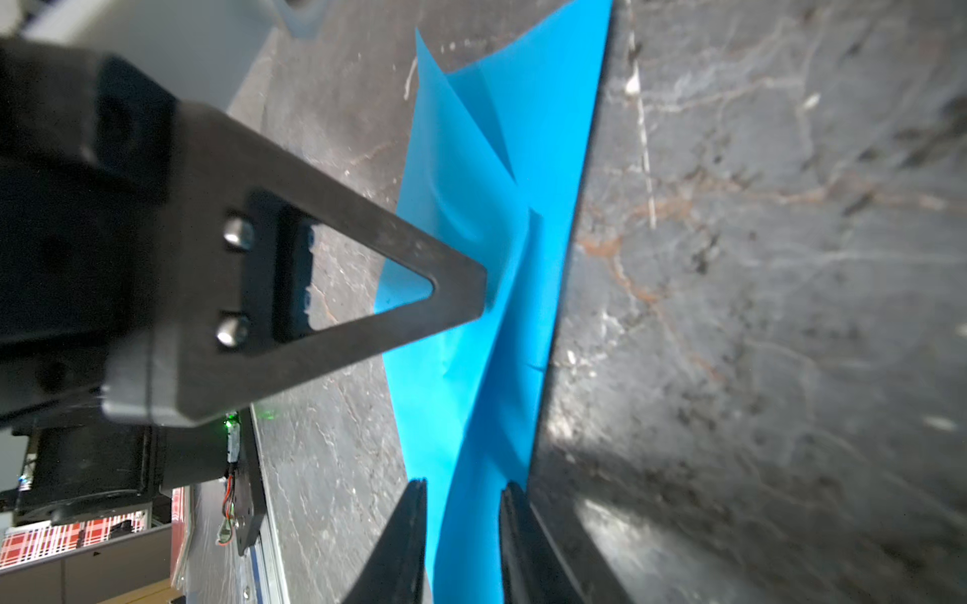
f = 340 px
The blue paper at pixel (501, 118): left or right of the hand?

Right

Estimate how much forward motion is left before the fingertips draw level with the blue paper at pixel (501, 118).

6.9 cm

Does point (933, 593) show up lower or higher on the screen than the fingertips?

Lower

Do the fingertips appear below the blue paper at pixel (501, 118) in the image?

Yes

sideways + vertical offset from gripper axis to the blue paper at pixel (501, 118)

Right 1.5 cm, up 8.8 cm

